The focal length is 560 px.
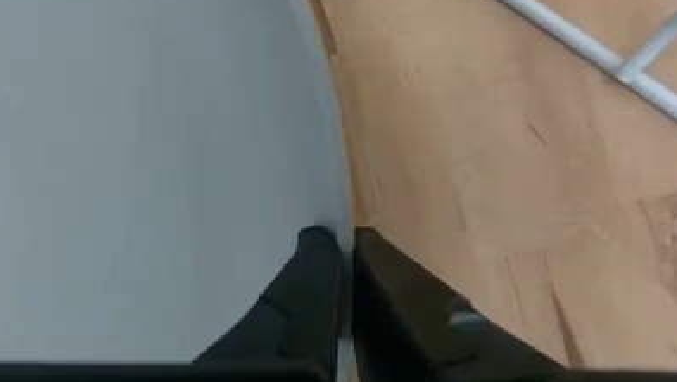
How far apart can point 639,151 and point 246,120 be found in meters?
0.118

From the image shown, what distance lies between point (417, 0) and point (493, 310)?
0.100 metres

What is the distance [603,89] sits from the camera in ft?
0.552

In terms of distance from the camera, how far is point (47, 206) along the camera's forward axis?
0.497ft

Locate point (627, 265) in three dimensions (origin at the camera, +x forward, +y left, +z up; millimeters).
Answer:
(175, -85, -22)

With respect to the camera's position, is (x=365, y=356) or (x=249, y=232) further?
(x=249, y=232)

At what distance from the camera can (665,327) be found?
6.94 inches

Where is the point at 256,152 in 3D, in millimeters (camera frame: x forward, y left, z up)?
(122, 18, 8)

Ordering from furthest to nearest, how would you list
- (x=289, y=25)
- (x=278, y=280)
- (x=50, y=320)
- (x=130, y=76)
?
1. (x=50, y=320)
2. (x=130, y=76)
3. (x=289, y=25)
4. (x=278, y=280)

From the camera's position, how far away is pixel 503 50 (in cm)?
17.1

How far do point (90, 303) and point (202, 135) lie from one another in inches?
2.47

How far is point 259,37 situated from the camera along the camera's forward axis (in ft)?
0.374

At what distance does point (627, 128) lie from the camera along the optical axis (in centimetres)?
16.9

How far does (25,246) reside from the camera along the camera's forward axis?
6.09 inches

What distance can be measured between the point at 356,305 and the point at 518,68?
0.359ft

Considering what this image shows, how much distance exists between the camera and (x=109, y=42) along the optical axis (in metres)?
0.131

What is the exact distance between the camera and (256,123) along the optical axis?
0.120 m

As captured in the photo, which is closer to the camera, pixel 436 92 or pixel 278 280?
pixel 278 280

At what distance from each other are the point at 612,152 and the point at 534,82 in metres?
0.030

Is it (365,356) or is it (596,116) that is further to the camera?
(596,116)

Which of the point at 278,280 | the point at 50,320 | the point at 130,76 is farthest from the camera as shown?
the point at 50,320

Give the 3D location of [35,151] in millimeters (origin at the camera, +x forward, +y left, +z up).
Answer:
(148, 84, 11)

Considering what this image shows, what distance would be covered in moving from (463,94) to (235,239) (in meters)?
0.087
